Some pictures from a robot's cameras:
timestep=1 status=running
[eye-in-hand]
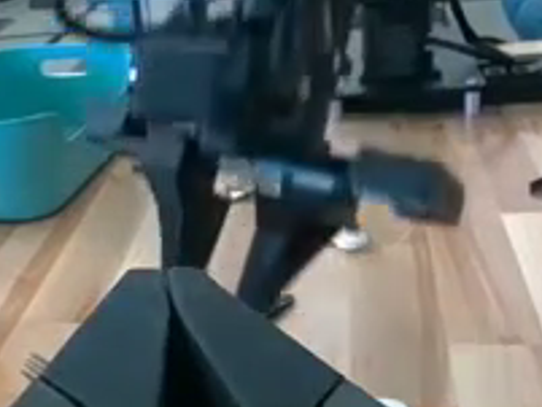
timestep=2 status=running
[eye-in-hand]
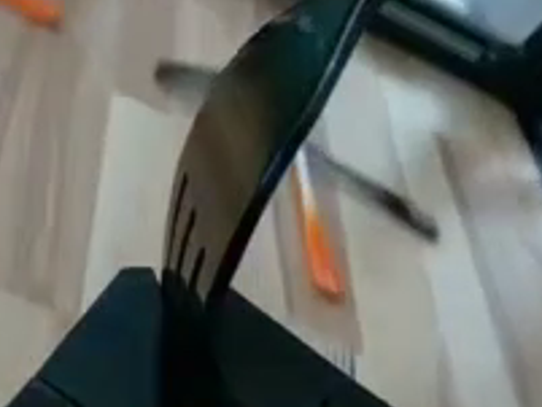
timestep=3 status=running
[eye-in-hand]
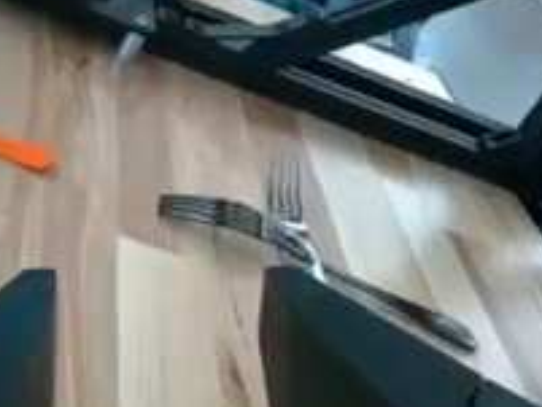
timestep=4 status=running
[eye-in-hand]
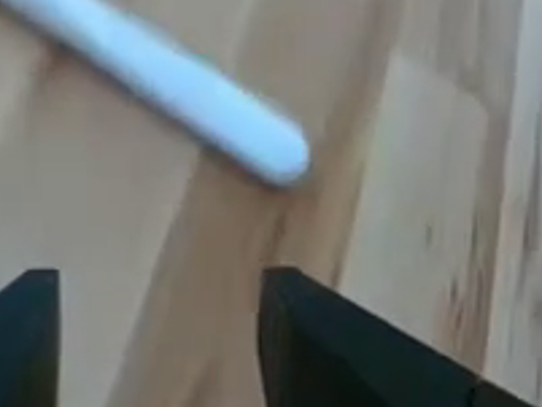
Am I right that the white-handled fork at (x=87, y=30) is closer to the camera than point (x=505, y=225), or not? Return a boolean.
true
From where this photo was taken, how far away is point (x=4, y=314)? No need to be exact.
9 cm
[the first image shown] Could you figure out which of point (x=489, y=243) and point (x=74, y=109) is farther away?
point (x=74, y=109)
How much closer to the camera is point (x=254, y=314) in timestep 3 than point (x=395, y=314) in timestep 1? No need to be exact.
6 cm
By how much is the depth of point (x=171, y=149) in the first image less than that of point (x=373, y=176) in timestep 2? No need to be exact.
11 cm
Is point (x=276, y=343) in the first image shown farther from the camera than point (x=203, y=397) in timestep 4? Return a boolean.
false
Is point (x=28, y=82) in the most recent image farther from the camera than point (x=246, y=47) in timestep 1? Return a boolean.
false
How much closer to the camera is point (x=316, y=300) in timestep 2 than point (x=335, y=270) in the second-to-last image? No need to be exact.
6 cm
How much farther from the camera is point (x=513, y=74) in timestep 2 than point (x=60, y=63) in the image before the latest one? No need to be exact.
18 cm
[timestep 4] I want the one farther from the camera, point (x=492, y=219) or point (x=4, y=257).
point (x=492, y=219)
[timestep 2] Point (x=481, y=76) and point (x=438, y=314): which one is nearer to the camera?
point (x=438, y=314)
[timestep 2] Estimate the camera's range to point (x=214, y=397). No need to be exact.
8 cm
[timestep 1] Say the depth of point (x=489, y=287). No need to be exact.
49 cm
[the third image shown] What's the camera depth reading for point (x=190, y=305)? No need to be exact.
39 cm
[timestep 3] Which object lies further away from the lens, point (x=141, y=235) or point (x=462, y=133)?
point (x=462, y=133)
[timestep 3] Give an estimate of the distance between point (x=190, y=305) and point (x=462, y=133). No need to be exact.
36 cm
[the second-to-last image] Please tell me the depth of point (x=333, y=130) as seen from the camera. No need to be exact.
62 cm
